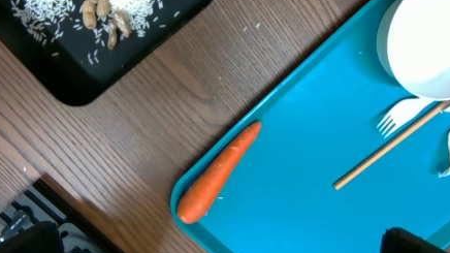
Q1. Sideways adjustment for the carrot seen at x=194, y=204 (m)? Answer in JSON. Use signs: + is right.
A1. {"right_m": -0.030}

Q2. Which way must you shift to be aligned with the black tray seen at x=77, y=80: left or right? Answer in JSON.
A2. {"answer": "left"}

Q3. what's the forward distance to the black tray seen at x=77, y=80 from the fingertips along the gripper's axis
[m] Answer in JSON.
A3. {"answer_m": 0.255}

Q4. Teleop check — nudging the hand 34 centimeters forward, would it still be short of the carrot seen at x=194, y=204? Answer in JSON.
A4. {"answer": false}

